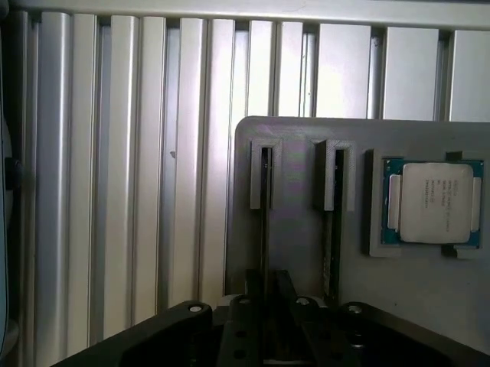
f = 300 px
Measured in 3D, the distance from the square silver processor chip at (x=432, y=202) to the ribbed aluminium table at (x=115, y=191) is 0.177 m.
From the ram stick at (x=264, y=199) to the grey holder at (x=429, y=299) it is 0.115 m.
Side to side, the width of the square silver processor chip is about 0.039 m.
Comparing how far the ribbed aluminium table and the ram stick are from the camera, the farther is the ribbed aluminium table.
